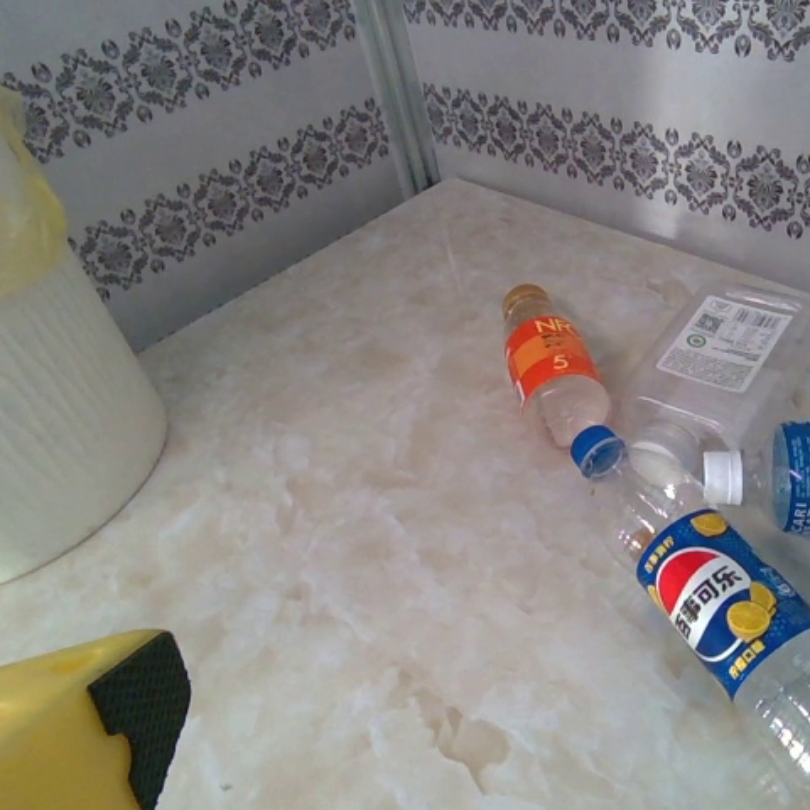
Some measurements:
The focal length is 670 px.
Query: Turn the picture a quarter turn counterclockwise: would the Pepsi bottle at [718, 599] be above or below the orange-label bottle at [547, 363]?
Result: above
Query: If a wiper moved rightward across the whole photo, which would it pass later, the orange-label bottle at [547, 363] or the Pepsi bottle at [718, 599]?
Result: the Pepsi bottle
